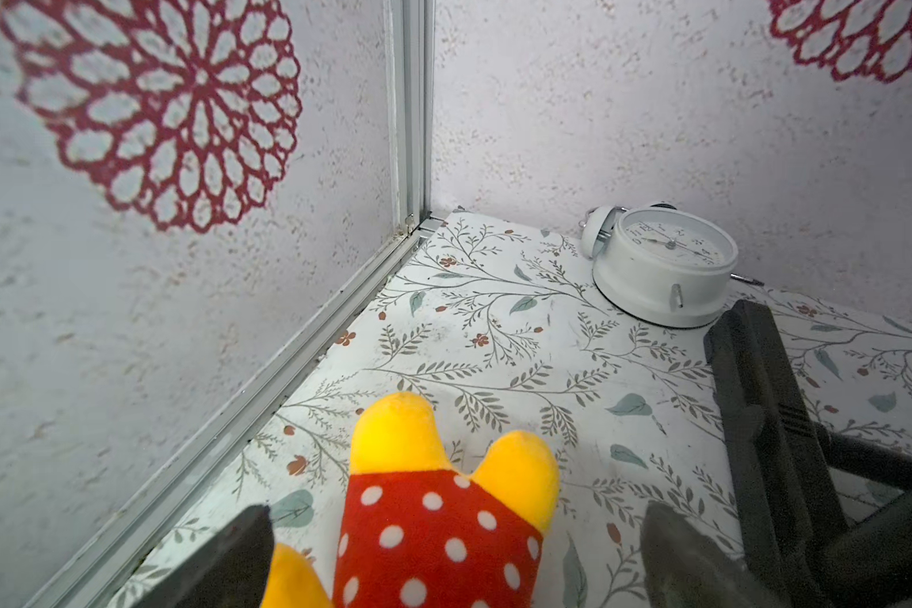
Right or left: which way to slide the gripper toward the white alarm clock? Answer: right
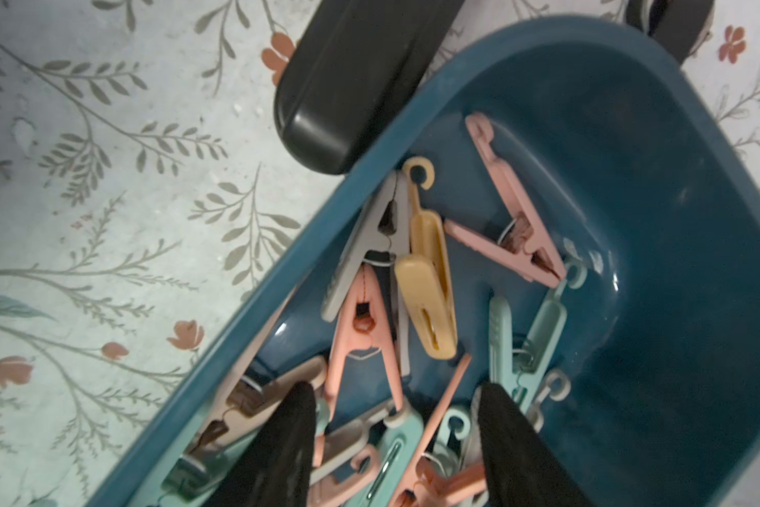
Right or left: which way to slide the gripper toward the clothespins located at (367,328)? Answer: left
